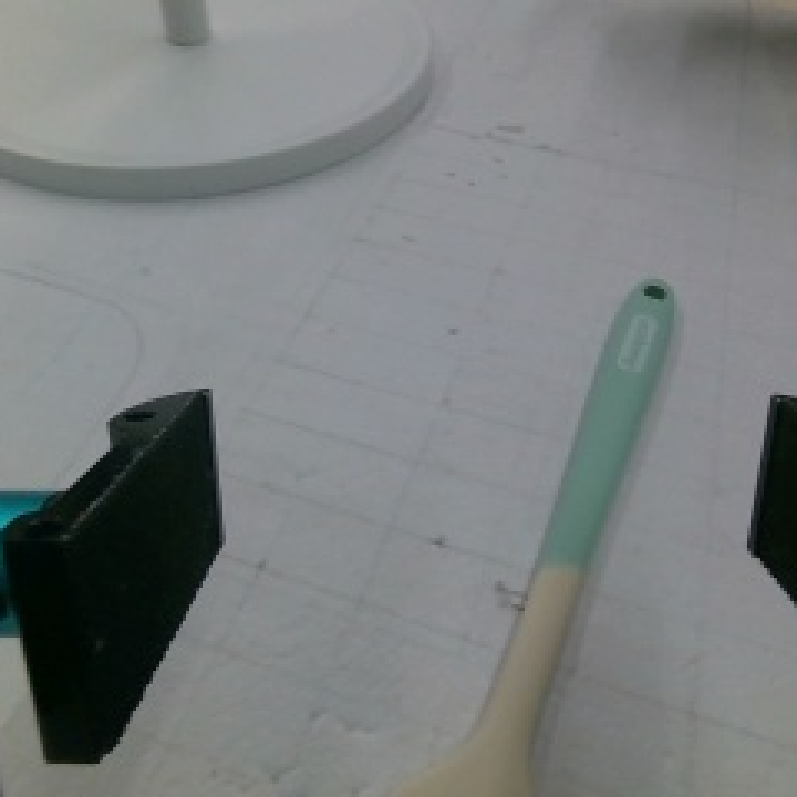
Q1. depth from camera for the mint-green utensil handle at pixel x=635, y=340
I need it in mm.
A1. About 208 millimetres.

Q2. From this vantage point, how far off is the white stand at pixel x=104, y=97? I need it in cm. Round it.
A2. About 27 centimetres.

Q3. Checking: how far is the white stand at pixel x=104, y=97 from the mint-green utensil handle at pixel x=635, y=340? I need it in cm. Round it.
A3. About 21 centimetres.

